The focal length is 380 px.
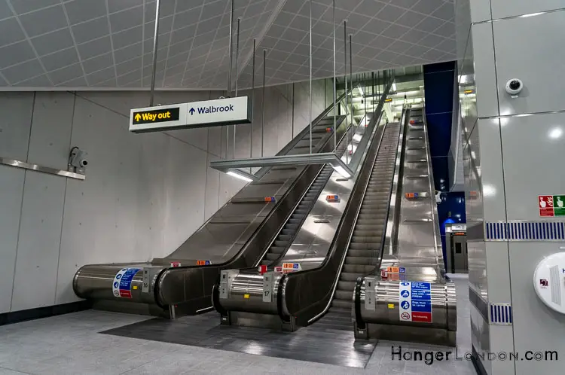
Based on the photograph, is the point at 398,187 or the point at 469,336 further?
the point at 398,187

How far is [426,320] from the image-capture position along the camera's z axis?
5.12 metres

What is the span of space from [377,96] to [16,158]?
19.0m

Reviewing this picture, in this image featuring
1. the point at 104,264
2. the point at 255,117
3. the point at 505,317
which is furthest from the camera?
the point at 255,117

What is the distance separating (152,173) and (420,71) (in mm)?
19661

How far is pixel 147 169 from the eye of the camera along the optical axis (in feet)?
29.6

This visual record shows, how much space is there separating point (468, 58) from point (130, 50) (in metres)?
5.34

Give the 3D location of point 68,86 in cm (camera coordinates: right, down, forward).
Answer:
(-374, -176, 668)

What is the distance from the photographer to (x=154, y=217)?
30.3ft

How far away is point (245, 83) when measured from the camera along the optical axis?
36.7 ft

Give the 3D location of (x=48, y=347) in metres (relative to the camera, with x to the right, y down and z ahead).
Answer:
(-2.95, 2.02, 4.81)

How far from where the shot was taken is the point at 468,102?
171 inches

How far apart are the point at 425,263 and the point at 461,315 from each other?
1.11 m

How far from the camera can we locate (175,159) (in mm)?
9969

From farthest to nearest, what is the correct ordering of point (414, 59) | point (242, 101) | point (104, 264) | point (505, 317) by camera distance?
point (414, 59), point (104, 264), point (242, 101), point (505, 317)

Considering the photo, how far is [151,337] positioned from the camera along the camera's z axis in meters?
5.41

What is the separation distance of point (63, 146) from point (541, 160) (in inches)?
290

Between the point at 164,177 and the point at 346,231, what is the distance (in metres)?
4.79

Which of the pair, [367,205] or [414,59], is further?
[367,205]

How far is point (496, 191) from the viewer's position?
11.8 ft

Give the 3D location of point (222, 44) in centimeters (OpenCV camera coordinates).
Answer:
(-129, -308, 822)

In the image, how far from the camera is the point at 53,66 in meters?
5.94

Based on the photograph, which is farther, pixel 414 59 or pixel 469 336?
pixel 414 59
